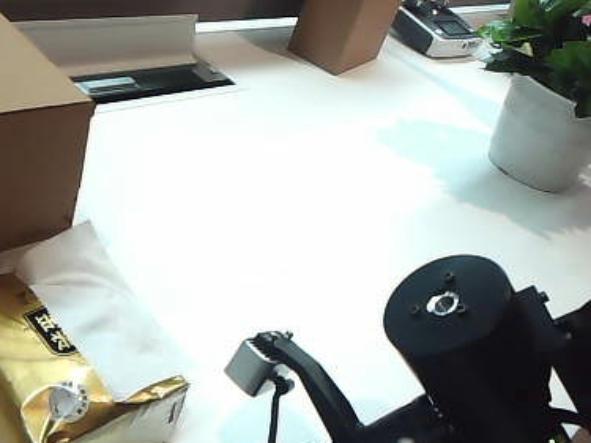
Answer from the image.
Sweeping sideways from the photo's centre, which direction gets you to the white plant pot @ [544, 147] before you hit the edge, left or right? Right.
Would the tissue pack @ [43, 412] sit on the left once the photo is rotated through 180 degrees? No.
